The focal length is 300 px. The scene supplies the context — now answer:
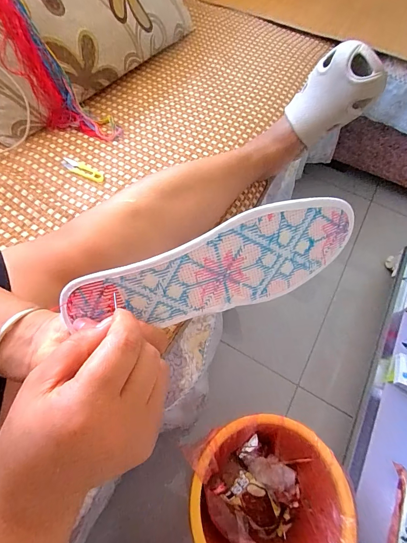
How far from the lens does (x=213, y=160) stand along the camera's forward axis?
0.52m

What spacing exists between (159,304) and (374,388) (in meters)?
0.72

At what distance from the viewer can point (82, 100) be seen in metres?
0.67

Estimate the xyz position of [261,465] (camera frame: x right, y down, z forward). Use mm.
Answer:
(115, 386, 606)

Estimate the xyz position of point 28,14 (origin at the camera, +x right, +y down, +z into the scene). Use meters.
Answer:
(-0.317, -0.464, 0.550)

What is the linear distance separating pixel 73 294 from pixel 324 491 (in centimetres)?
54.2

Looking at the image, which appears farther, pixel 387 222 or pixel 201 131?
pixel 387 222

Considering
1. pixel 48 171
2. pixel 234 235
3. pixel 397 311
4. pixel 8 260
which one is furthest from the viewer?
pixel 397 311

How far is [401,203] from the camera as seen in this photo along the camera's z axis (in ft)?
3.90

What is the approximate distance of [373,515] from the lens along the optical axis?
0.58 meters

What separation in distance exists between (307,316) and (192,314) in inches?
38.45

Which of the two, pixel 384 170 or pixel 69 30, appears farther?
pixel 384 170

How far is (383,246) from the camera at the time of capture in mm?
1189

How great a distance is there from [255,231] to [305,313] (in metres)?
0.99

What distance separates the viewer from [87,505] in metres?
0.41

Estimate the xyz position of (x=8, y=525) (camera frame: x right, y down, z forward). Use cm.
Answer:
(-10.6, 13.7, 16.5)

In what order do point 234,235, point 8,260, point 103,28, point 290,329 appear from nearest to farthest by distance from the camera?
point 234,235 → point 8,260 → point 103,28 → point 290,329

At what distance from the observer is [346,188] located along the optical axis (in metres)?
1.26

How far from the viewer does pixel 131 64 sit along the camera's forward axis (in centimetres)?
71.7

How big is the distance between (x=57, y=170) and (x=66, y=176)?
0.080ft

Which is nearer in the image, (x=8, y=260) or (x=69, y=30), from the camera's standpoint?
(x=8, y=260)

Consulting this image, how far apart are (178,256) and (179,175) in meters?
0.29

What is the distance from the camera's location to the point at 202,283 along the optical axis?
0.24m
